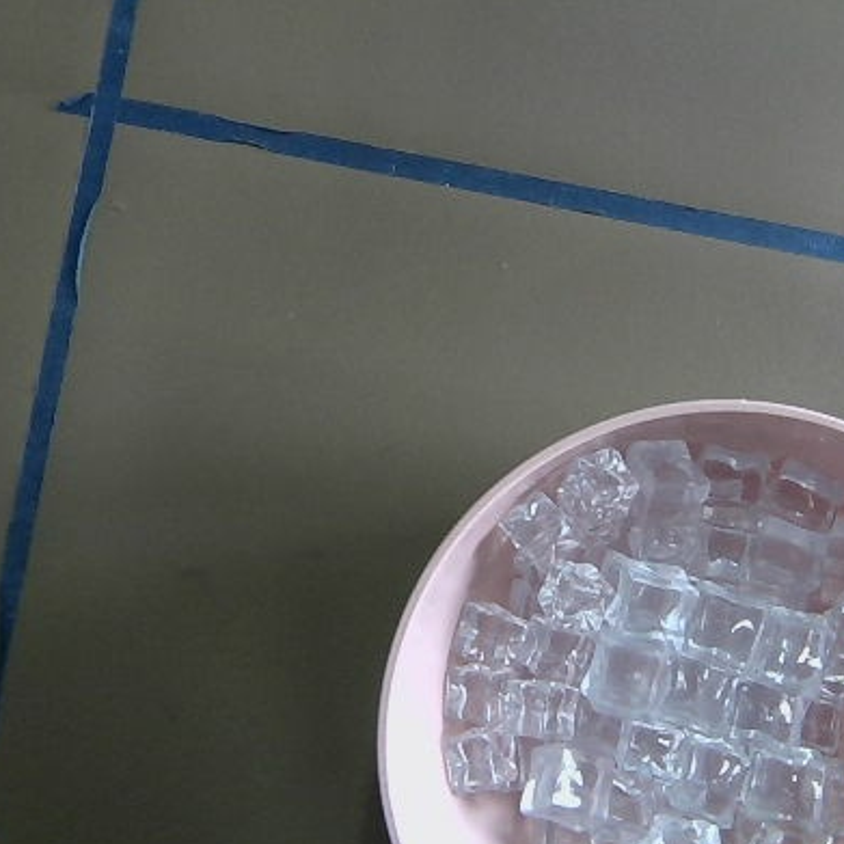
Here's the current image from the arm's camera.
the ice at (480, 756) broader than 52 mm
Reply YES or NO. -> NO.
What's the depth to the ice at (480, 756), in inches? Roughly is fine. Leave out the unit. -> 13
